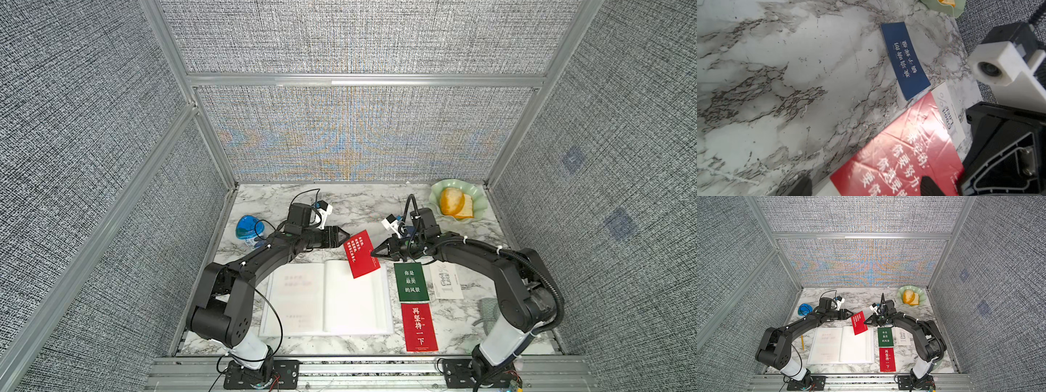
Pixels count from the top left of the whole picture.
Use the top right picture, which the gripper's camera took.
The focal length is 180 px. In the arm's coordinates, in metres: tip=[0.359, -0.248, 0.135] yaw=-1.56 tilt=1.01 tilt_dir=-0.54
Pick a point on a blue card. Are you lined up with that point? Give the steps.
Blue card: at (905, 61)
Where the gripper would land if lowered straight down: (846, 181)
Offset right in the picture ≈ 0.201 m
Offset up in the picture ≈ 0.172 m
Picture right, in the arm's axes = (cos(yaw), sin(yaw)) = (cos(-1.56), sin(-1.56)) = (0.011, -1.000)
Picture up, in the arm's axes = (-sin(yaw), cos(yaw)) = (1.000, 0.011)
Move = offset right × picture right + offset up × picture up = 0.201 × (0.011, -1.000) + 0.172 × (1.000, 0.011) = (0.174, -0.199) m
Goal = tip + move = (0.359, -0.248) + (0.174, -0.199) = (0.533, -0.447) m
Distance to move = √(0.174² + (-0.199)²) = 0.264 m
Lined up (within 0.02 m)? 0.264 ≥ 0.02, so no
